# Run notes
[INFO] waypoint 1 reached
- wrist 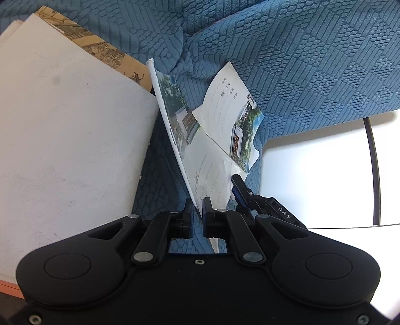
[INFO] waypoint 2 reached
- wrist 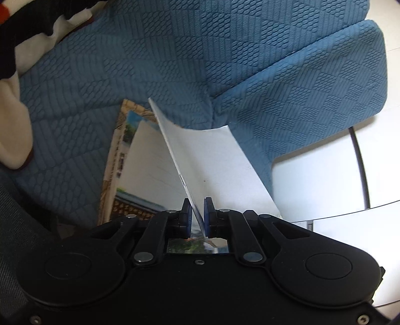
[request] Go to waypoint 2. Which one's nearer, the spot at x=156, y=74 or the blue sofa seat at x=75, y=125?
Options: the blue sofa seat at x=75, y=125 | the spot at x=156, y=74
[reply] the blue sofa seat at x=75, y=125
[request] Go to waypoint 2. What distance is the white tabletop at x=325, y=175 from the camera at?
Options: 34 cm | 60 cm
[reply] 60 cm
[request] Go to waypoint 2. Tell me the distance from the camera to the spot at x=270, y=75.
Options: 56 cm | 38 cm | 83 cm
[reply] 38 cm
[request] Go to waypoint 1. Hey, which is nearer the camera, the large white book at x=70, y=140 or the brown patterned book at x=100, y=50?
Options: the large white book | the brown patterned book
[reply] the large white book
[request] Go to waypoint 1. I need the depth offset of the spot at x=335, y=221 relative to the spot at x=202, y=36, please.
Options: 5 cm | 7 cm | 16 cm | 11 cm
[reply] 11 cm
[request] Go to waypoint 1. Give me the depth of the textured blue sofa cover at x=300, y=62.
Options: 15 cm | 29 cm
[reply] 29 cm
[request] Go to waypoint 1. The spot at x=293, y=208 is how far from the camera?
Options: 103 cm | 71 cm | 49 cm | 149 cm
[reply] 49 cm
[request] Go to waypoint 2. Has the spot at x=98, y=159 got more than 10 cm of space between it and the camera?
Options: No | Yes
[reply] Yes
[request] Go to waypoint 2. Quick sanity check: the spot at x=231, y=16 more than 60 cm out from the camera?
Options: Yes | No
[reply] No
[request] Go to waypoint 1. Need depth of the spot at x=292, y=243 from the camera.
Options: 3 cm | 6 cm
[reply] 6 cm
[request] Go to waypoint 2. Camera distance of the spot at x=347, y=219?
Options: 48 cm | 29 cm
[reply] 48 cm
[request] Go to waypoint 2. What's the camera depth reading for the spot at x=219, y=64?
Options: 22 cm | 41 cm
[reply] 41 cm
